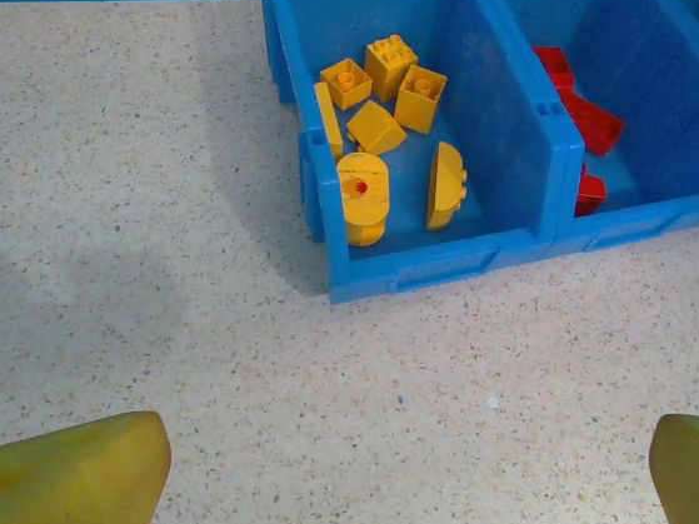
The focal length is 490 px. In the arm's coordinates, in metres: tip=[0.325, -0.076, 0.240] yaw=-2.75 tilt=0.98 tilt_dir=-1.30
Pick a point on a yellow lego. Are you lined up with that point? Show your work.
Yellow lego: at (390, 59)
Where the gripper would land if lowered straight down: (341, 497)
Gap right in the image ~ 0.016 m
Gap up in the image ~ 0.322 m
Image right, in the arm's axes = (cos(yaw), sin(yaw)) = (cos(-2.75), sin(-2.75)) = (-0.924, -0.382)
Image up, in the arm's axes = (-sin(yaw), cos(yaw)) = (0.382, -0.924)
Move = gap right * image right + gap up * image up = 0.016 * (-0.924, -0.382) + 0.322 * (0.382, -0.924) = (0.108, -0.304) m
New position = tip + move = (0.325, -0.076) + (0.108, -0.304) = (0.433, -0.380) m
Distance to move = sqrt(0.108**2 + (-0.304)**2) = 0.323 m
Lined up (within 0.02 m)? 0.323 >= 0.02, so no
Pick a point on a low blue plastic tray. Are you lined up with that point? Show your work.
Low blue plastic tray: at (682, 168)
Where the gripper would land if lowered straight down: (341, 497)
Gap right in the image ~ 0.249 m
Gap up in the image ~ 0.234 m
Image right, in the arm's axes = (cos(yaw), sin(yaw)) = (cos(-2.75), sin(-2.75)) = (-0.924, -0.382)
Image up, in the arm's axes = (-sin(yaw), cos(yaw)) = (0.382, -0.924)
Move = gap right * image right + gap up * image up = 0.249 * (-0.924, -0.382) + 0.234 * (0.382, -0.924) = (-0.141, -0.311) m
New position = tip + move = (0.325, -0.076) + (-0.141, -0.311) = (0.184, -0.387) m
Distance to move = sqrt((-0.141)**2 + (-0.311)**2) = 0.341 m
Lined up (within 0.02 m)? 0.341 >= 0.02, so no
